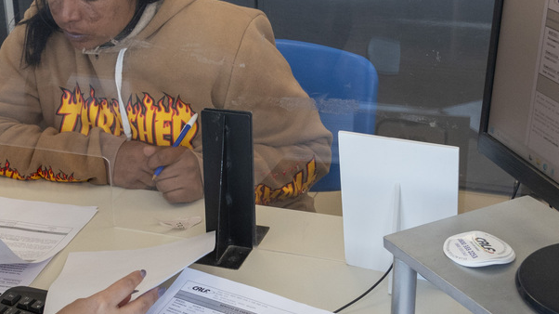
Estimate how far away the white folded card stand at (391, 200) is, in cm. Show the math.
Edge pixels: (383, 136), (383, 270)
Actual size ≈ 18.1 cm
Size in pixels = 270 - 136 = 134 px
Focal length ≈ 880 px
Depth = focal length × actual size / size in pixels = 880 × 18.1 / 134 = 118.9 cm
